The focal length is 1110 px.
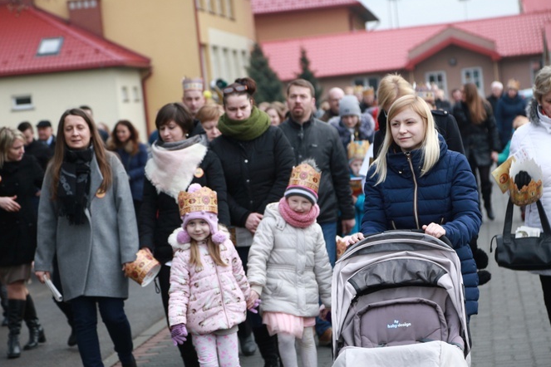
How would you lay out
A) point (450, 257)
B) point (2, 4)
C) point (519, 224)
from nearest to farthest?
point (450, 257), point (519, 224), point (2, 4)

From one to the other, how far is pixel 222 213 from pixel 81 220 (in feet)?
3.40

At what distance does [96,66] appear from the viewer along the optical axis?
144 ft

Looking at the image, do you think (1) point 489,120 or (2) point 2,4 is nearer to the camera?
(1) point 489,120

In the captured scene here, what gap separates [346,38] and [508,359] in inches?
2231

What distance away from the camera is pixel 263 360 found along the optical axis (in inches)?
361

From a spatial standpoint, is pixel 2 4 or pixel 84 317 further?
pixel 2 4

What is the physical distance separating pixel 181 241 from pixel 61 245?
1181 mm

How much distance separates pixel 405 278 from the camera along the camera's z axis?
5.77 m

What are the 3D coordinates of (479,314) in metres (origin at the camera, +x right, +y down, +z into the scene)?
(2.00, 1.28, 10.84)

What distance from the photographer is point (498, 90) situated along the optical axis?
2496cm

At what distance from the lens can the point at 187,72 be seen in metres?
48.3

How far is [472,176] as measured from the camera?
6.29 meters

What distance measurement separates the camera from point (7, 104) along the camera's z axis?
4466 cm

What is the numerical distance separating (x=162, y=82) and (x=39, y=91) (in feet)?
19.6

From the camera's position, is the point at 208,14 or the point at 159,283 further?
the point at 208,14

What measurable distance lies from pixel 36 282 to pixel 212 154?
9072mm

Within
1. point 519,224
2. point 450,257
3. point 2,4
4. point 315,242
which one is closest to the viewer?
point 450,257

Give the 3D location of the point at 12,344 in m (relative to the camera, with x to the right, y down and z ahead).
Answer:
(-2.52, 1.54, 10.65)

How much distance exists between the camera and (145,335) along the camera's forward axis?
11.1 meters

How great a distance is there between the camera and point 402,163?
6323mm

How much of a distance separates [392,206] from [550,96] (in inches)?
66.0

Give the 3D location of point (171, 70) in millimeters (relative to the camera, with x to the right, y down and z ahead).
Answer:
(-4512, -4891, 48110)
